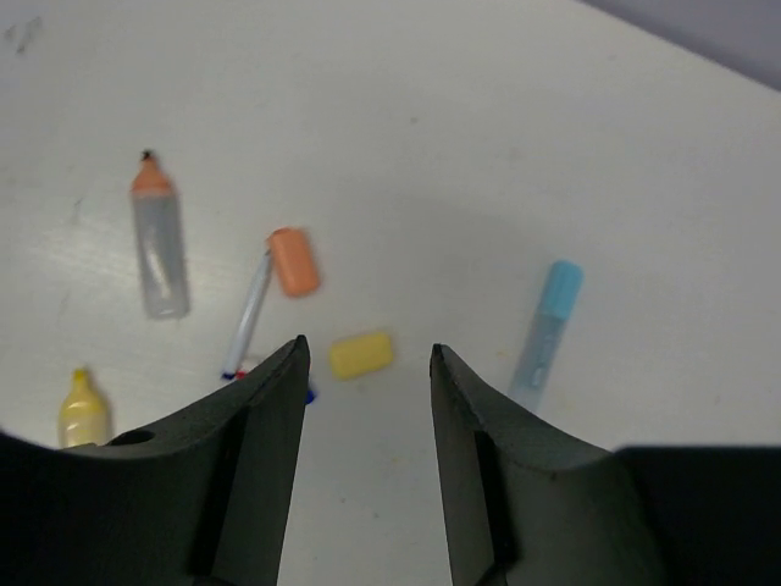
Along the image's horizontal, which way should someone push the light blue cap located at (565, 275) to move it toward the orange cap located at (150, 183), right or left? Left.
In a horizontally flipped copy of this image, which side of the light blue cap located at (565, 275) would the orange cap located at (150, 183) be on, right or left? Right.
